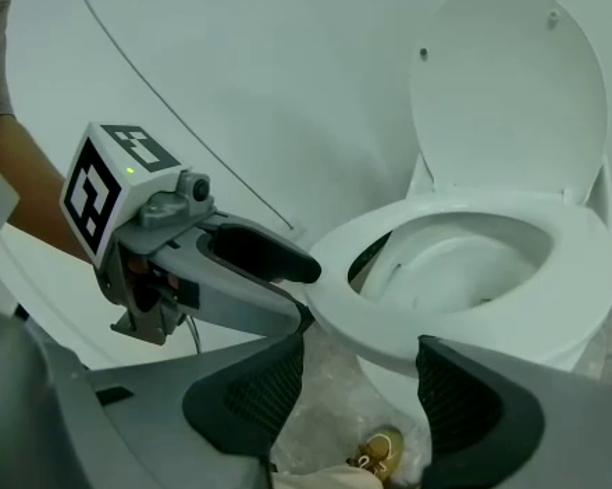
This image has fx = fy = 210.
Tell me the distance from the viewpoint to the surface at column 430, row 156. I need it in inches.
15.4
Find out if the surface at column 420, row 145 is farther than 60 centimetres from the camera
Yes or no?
no
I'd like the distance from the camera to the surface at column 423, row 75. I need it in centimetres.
30.6
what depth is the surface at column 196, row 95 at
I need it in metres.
0.588
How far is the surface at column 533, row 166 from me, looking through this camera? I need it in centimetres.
21.3
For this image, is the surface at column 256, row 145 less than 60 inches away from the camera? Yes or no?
yes
